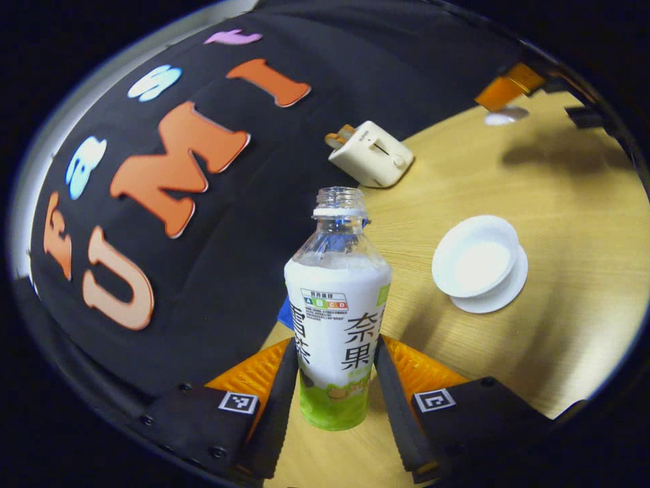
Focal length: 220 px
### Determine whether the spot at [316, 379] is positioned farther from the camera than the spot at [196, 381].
Nope

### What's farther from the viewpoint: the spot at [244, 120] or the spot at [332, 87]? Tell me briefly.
Probably the spot at [332, 87].

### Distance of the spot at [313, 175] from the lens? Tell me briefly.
I'd estimate 64.9 centimetres.

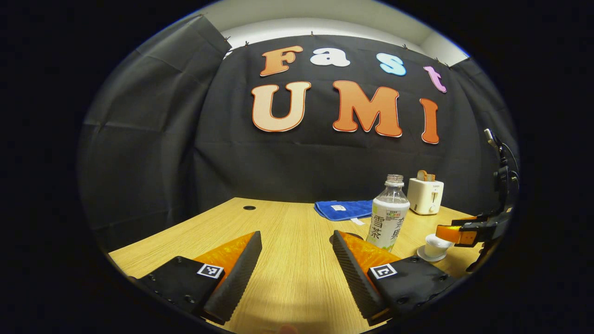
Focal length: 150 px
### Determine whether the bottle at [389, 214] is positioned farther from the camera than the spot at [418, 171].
Nope

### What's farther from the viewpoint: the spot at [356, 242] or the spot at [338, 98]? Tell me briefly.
Probably the spot at [338, 98].

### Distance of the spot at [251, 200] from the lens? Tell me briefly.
I'd estimate 73.4 centimetres.

